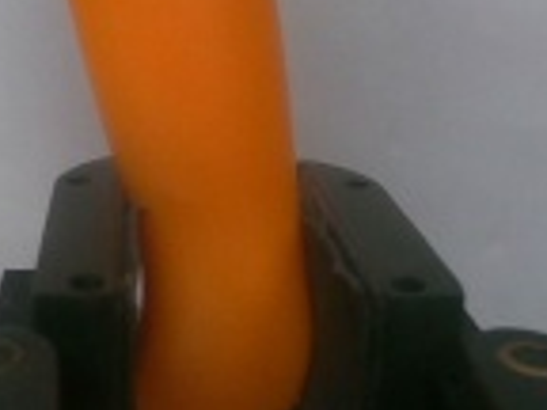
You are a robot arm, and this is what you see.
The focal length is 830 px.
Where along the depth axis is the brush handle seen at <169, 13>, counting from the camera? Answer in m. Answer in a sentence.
Relative to the camera, the brush handle seen at <169, 13> sits at a depth of 0.080 m.
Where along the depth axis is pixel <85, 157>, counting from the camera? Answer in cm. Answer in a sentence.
Seen from the camera, pixel <85, 157> lies at a depth of 13.7 cm.
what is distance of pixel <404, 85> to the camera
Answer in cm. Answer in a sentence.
Pixel <404, 85> lies at roughly 14.7 cm from the camera.
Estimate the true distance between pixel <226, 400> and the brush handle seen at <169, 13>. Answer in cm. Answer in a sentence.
Measured point to point, pixel <226, 400> and the brush handle seen at <169, 13> are 4.1 cm apart.
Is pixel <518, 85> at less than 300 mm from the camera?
Yes
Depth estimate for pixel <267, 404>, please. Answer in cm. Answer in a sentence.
Relative to the camera, pixel <267, 404> sits at a depth of 9.0 cm.
